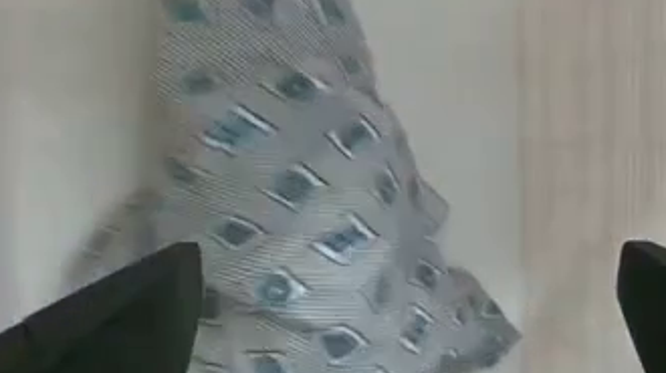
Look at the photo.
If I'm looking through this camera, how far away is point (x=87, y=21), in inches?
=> about 11.8 in
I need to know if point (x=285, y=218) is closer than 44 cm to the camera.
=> yes
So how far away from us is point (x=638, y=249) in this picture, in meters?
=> about 0.102 m
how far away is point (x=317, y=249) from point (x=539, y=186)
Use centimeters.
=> about 15.4 cm
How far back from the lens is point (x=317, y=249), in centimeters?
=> about 22.8 cm
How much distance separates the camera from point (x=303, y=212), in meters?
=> about 0.227 m
